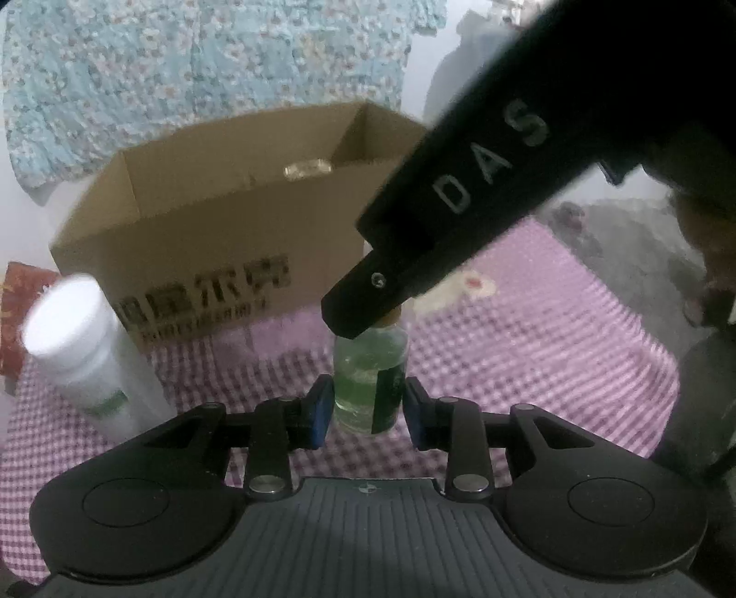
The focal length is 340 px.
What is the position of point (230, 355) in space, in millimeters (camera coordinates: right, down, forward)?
(-98, 37, 230)

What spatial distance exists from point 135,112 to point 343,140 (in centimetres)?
74.1

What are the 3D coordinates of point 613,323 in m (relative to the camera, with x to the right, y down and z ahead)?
(0.228, 0.018, 0.263)

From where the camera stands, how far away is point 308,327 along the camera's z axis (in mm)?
252

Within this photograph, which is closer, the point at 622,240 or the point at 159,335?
the point at 159,335

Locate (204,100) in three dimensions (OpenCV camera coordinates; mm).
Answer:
(-443, -547, 737)

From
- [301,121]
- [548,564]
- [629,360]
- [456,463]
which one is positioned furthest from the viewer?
[301,121]

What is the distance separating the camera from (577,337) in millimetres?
250

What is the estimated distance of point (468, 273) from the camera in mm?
307

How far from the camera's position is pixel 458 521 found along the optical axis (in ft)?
0.165

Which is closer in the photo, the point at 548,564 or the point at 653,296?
the point at 548,564

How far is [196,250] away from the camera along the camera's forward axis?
19.4cm

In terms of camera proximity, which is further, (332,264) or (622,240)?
(622,240)

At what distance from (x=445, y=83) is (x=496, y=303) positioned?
3.205 ft

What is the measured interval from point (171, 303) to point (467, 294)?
9.10 inches

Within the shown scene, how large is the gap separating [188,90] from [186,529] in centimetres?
100.0

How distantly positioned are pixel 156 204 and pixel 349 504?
0.406m

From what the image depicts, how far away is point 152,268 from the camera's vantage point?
0.612 feet

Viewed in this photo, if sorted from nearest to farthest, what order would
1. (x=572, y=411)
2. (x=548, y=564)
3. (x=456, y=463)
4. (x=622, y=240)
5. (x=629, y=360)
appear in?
(x=548, y=564)
(x=456, y=463)
(x=572, y=411)
(x=629, y=360)
(x=622, y=240)

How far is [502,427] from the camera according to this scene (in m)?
0.090

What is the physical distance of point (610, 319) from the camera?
266 mm

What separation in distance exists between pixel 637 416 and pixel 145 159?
52.5cm

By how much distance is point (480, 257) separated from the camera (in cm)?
32.5
